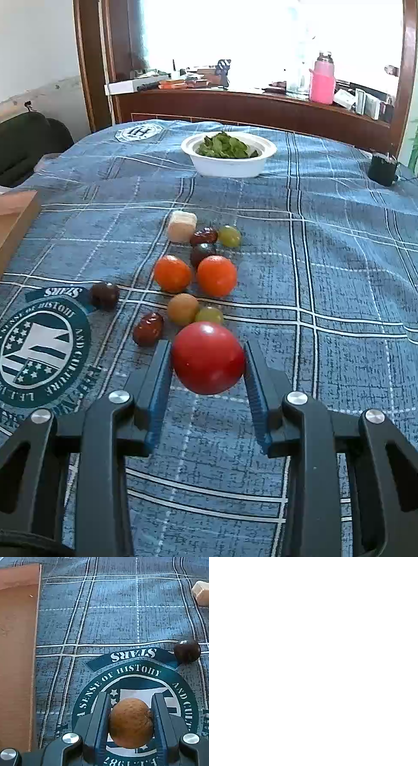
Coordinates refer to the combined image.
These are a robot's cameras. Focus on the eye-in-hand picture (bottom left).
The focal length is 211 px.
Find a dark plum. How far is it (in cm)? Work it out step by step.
Location: (187, 650)
Endpoints: (173, 652), (201, 652)
Size in the image = 201 - 173 = 28 px
Real size ~ 2.9 cm
Distance from the camera = focal length * real size / size in the image = 211 * 2.9 / 28 = 21.9 cm
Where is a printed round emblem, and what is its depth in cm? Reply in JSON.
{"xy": [133, 669], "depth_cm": 21.6}
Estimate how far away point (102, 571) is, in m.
0.349
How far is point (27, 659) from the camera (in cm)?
21.8
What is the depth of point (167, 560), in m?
0.367
